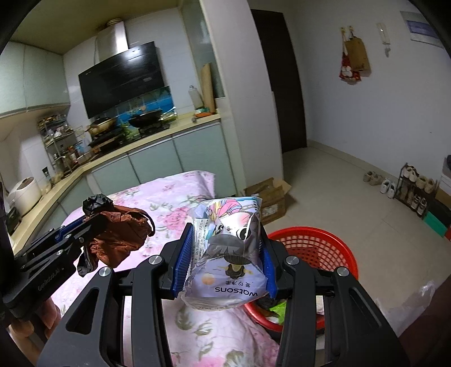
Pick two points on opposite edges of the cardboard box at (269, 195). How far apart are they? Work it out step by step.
Actual size ≈ 29.9 cm
Edges: (263, 181), (280, 217)
Size in pixels = √((280 − 263)² + (217 − 181)²) = 40 px
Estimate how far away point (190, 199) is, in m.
0.466
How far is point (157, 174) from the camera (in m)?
1.266
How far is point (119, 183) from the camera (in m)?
1.189
